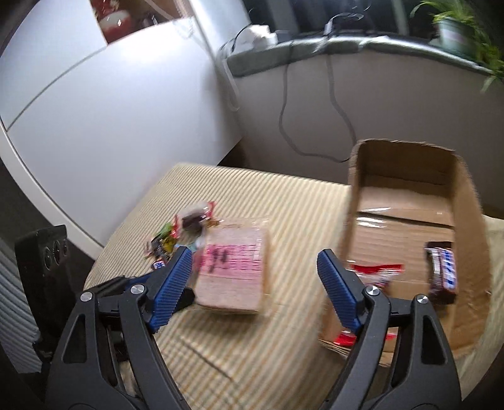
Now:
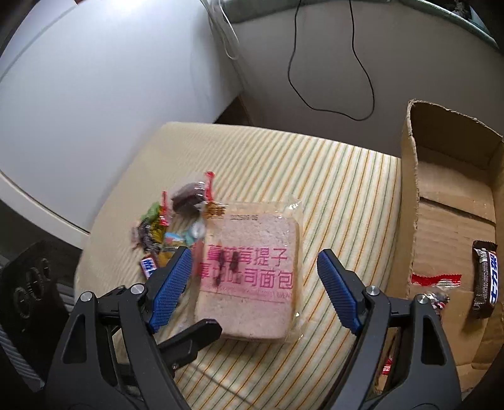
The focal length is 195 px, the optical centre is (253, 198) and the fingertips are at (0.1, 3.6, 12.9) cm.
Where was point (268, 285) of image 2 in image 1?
[245, 268]
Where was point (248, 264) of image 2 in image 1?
[232, 256]
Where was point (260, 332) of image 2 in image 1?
[238, 304]
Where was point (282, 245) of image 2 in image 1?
[255, 243]
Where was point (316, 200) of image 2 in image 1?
[287, 220]
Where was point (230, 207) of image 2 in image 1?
[224, 221]
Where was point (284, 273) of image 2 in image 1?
[256, 260]
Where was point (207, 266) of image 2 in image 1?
[205, 258]
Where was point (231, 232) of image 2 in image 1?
[222, 237]
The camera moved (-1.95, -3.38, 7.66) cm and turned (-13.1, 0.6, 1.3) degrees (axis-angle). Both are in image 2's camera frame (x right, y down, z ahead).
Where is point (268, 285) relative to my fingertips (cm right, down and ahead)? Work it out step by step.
Same point in image 1: (245, 268)
Lens distortion: small
Without the rotation = (245, 268) rotated by (13.1, -0.6, -1.3) degrees = (244, 221)
Parallax in y = 221 - 285 = -64 px
Pixels from centre = 221 - 198 = 23 px
Depth = (focal length * move down - pixels from centre * move ahead) / parallax = (195 * (-3.38) - 23 * 7.66) / (-64) = (-659.1 - 176.18) / (-64) = -835.28 / (-64) = 13.1 cm
Right of the camera ~ 1.1 cm
Down from the camera ~ 6.2 cm
From the fingertips = (right, down, depth) - fingertips = (1.1, 6.2, 13.1) - (0.1, 3.6, 12.9) = (1.0, 2.6, 0.2) cm
Between the fingers? no
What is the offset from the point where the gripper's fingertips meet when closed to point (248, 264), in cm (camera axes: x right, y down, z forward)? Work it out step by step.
Same point in image 1: (232, 256)
Lens distortion: small
Without the rotation = (232, 256) rotated by (13.1, -0.6, -1.3) degrees = (232, 210)
Parallax in y = 210 - 264 = -54 px
Pixels from centre = 210 - 198 = 12 px
Depth = (focal length * move down - pixels from centre * move ahead) / parallax = (195 * (-3.38) - 12 * 7.66) / (-54) = (-659.1 - 91.92) / (-54) = -751.02 / (-54) = 13.9 cm
Right of the camera ~ -0.4 cm
Down from the camera ~ 4.9 cm
From the fingertips = (right, down, depth) - fingertips = (-0.4, 4.9, 13.9) - (0.1, 3.6, 12.9) = (-0.5, 1.3, 1.0) cm
Between the fingers? maybe
